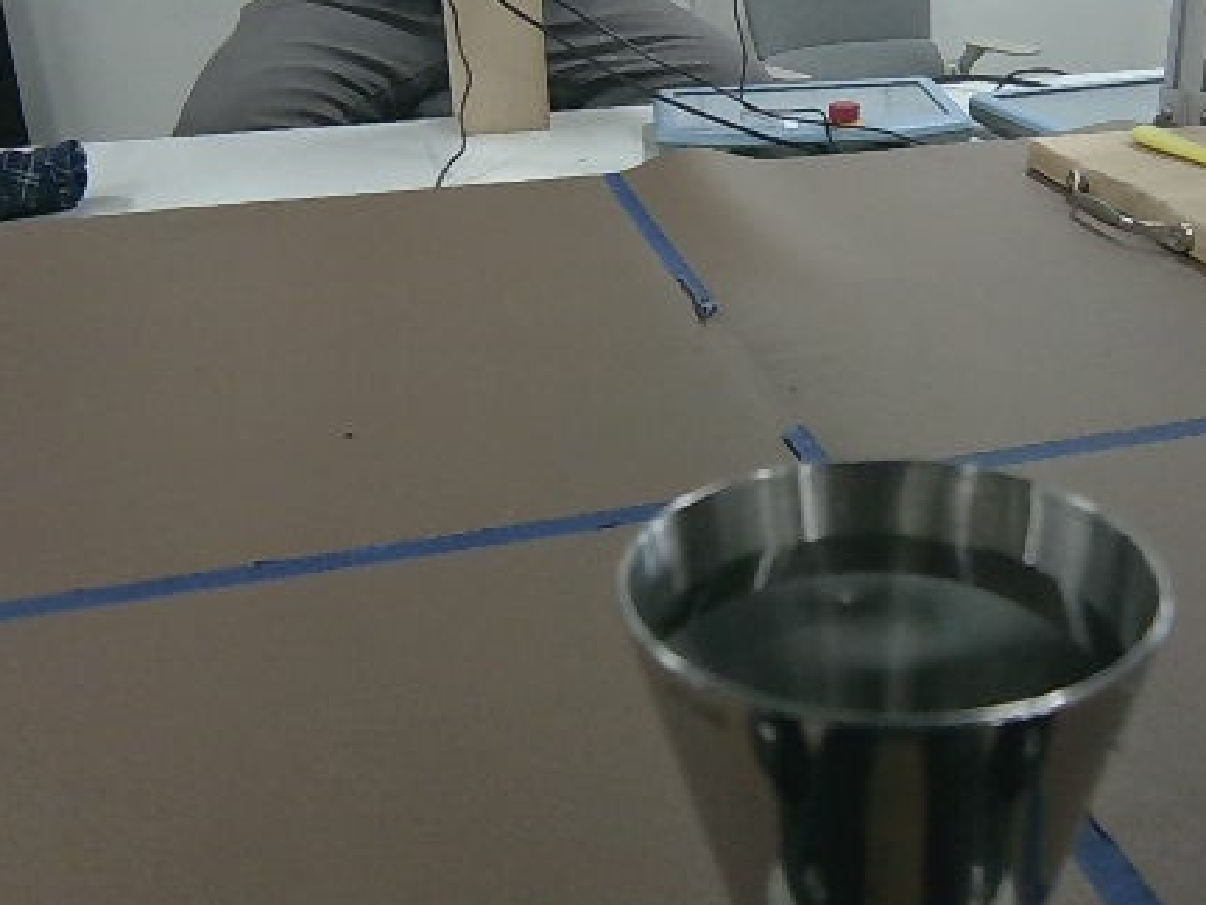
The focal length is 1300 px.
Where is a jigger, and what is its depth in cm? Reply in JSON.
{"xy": [897, 655], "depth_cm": 19.1}
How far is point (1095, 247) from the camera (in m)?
0.627
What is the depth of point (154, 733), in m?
0.299
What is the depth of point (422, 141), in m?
1.306
